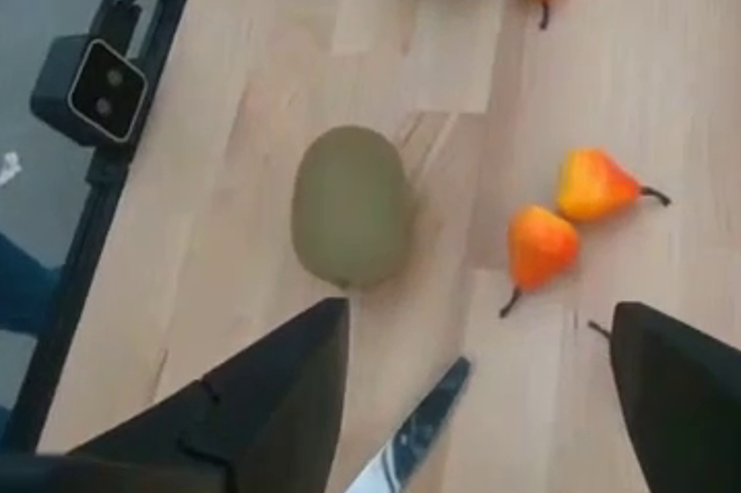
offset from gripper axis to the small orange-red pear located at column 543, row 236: 0.035 meters to the right and 0.049 meters down
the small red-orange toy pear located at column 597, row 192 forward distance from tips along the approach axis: 0.166 meters
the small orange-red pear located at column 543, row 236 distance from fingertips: 0.168 meters
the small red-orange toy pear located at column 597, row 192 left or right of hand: right
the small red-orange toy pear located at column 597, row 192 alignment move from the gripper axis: 0.058 meters to the right and 0.034 meters down
